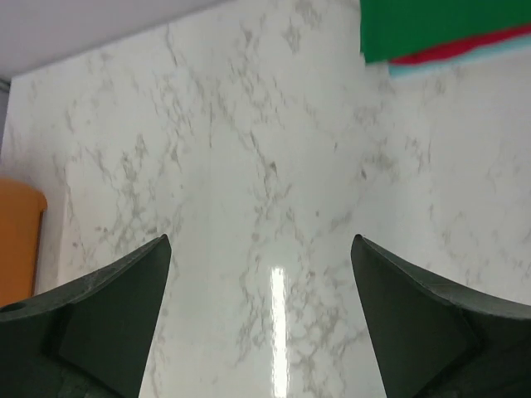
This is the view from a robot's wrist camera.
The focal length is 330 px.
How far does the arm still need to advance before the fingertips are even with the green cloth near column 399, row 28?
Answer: 13.6 in.
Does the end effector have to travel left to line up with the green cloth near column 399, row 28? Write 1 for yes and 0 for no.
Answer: 0
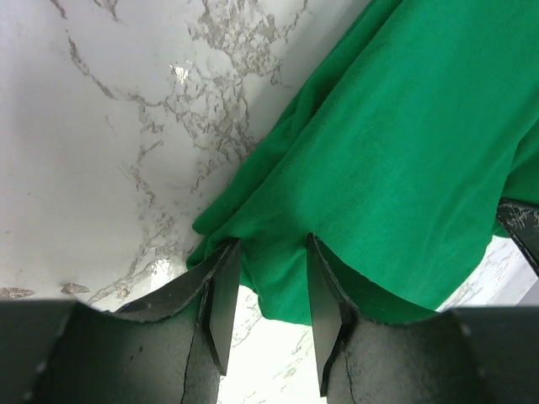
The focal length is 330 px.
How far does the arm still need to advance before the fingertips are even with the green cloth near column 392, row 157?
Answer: 1.5 in.
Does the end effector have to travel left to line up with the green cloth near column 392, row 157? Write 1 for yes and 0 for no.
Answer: 0
